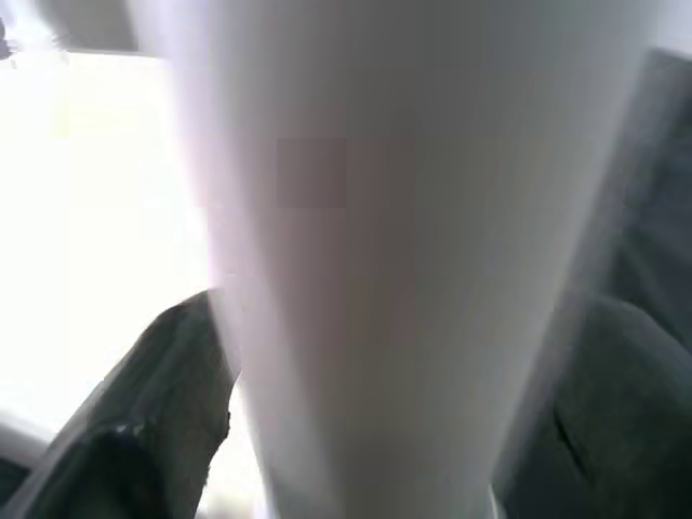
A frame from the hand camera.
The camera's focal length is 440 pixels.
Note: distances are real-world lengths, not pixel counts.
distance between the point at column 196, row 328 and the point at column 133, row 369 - 1.1 cm.
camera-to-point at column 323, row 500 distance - 6.7 cm.
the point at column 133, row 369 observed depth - 6.5 cm.
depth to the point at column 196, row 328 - 7.2 cm.
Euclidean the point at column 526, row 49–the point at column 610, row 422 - 5.9 cm.
